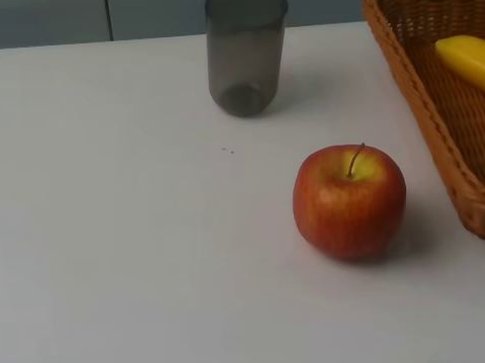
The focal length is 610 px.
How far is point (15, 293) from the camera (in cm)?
44.4
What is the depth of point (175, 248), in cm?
46.8
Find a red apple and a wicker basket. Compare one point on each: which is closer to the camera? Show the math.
Red apple: pixel (348, 188), depth: about 41.8 cm
Wicker basket: pixel (459, 117), depth: about 53.2 cm
Depths: 41.8 < 53.2
Answer: red apple
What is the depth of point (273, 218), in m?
0.486
